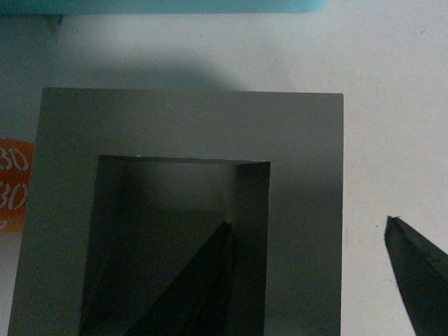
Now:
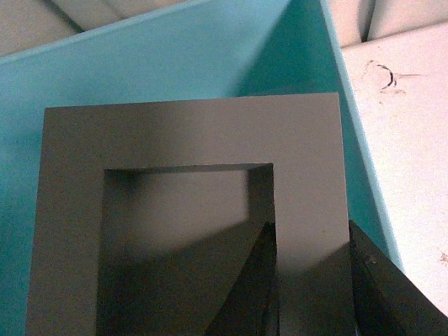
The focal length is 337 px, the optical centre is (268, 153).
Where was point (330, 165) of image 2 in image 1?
moved
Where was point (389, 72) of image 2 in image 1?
out of view
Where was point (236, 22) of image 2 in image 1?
out of view
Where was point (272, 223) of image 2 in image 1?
on the gripper
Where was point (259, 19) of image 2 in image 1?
out of view
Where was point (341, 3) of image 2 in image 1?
out of view
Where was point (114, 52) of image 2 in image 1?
out of view
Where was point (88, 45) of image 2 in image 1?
out of view
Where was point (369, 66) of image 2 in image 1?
out of view
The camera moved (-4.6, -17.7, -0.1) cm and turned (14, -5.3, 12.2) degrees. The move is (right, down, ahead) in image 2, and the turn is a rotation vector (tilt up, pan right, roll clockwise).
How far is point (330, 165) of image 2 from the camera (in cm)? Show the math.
In image 1: it moved, so can't triangulate
Depth by eye ≈ 8.7 cm
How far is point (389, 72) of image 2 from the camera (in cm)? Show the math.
In image 1: out of view, so can't triangulate
Depth by eye ≈ 26.5 cm
